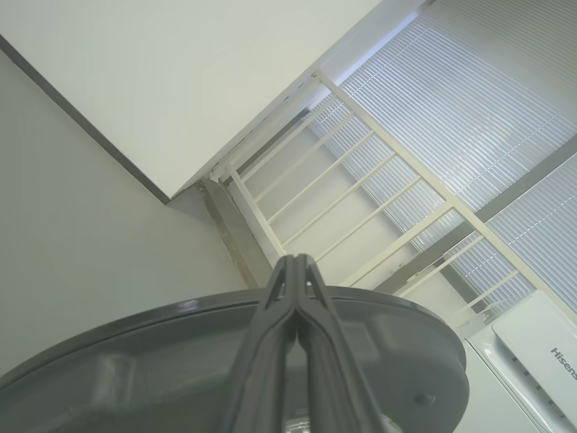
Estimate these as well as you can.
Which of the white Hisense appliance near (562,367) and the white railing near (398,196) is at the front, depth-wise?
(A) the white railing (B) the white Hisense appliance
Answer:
B
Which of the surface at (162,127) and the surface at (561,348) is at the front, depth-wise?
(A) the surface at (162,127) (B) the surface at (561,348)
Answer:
B
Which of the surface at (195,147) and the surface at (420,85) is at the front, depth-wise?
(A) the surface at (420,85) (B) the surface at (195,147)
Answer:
B
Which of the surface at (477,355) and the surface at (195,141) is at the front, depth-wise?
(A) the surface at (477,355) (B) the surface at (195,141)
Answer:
A
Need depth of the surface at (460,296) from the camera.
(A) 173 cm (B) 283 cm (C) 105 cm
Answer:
C
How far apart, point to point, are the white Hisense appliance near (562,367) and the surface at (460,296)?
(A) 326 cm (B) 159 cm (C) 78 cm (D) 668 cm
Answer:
C
